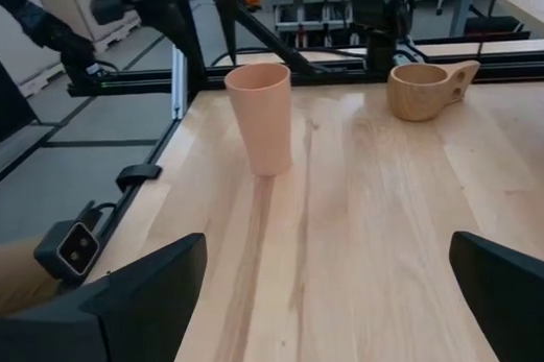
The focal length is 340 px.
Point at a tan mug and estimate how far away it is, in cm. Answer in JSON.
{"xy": [426, 87], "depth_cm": 48.7}
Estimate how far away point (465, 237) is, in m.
0.099
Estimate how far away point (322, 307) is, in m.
0.311
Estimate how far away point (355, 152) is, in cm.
48.2
